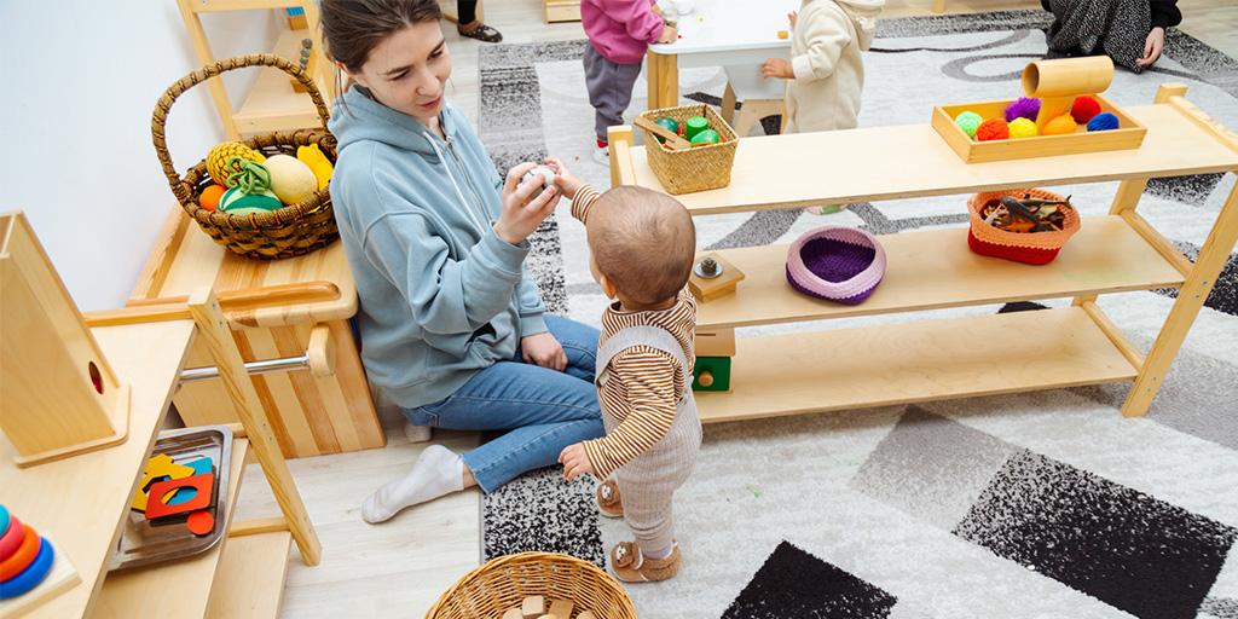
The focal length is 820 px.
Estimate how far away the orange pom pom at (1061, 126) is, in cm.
149.7
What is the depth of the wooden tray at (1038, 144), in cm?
146.5
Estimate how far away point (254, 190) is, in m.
1.573
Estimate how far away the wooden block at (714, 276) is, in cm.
164.7
